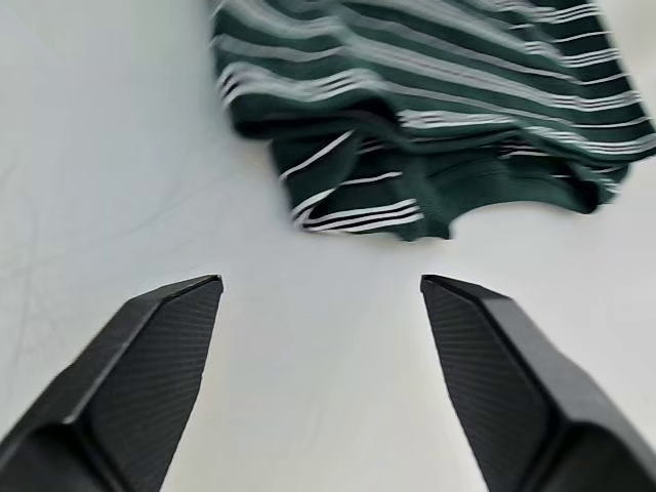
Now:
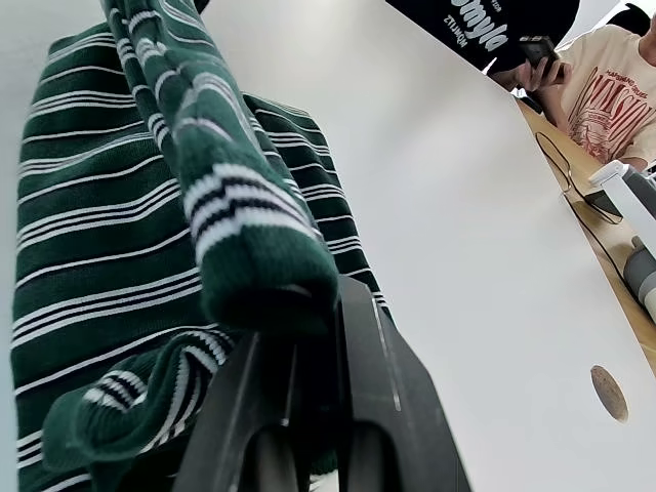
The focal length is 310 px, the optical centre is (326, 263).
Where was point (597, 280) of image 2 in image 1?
out of view
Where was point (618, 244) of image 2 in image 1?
out of view
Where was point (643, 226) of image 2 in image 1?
out of view
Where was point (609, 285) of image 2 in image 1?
out of view
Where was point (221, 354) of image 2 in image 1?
on the gripper
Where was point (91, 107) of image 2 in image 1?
out of view
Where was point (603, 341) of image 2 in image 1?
out of view
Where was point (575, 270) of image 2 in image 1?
out of view
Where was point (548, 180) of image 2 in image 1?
out of view
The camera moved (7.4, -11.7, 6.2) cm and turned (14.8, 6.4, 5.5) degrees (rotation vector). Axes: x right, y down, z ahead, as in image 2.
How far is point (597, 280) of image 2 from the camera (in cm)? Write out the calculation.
Match in image 1: out of view, so can't triangulate
Estimated depth ~ 38.2 cm
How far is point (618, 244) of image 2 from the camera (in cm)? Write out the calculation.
Match in image 1: out of view, so can't triangulate
Estimated depth ~ 50.1 cm
